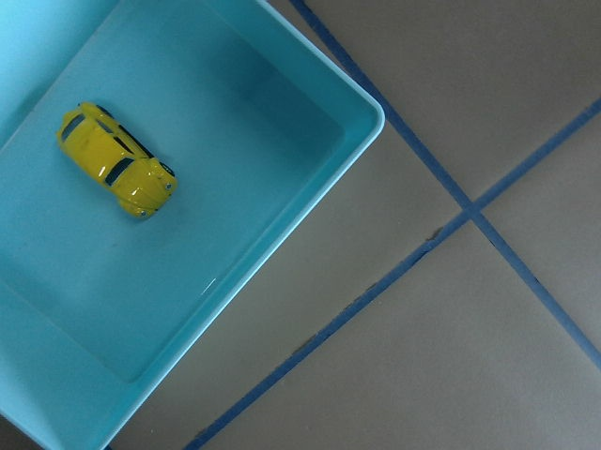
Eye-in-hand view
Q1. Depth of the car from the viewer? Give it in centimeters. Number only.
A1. 33.2

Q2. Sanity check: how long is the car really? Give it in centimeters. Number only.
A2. 10.5

